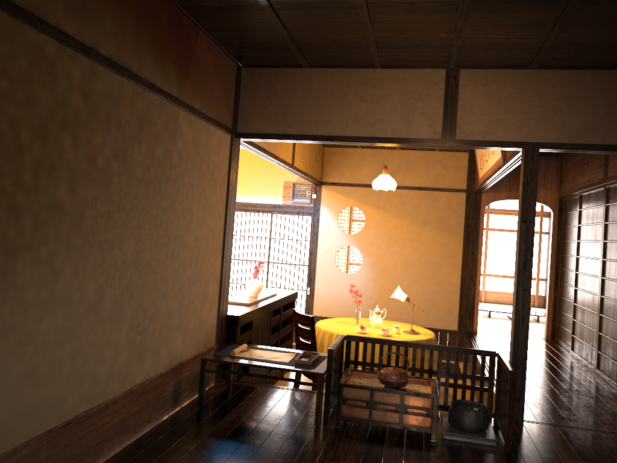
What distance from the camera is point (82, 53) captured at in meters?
2.41

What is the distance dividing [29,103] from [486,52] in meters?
2.93

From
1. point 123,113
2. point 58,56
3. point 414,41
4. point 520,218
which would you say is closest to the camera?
point 58,56

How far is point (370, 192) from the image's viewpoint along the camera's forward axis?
806cm

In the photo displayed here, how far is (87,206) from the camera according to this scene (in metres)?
2.54

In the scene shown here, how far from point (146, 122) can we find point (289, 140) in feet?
5.01

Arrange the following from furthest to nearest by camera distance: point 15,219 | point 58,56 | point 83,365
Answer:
point 83,365 > point 58,56 > point 15,219

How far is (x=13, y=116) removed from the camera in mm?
2054

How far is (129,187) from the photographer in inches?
114

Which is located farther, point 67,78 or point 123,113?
point 123,113

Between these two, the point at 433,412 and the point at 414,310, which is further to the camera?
the point at 414,310

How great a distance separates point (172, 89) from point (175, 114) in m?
0.16

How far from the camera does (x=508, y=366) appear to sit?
11.3ft

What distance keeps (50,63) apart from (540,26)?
2714mm

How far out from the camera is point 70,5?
7.65 ft

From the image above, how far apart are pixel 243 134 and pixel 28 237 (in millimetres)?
2436

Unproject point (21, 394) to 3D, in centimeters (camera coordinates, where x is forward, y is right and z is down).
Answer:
(219, -118, 73)

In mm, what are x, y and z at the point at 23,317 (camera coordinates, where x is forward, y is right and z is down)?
(2176, -1160, 413)

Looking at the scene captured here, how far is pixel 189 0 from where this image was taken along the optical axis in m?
3.20

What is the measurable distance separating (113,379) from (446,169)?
606 centimetres

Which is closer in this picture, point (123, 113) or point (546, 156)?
point (123, 113)

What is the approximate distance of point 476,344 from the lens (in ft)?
22.5

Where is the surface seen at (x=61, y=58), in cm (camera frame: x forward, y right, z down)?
(230, -106, -68)
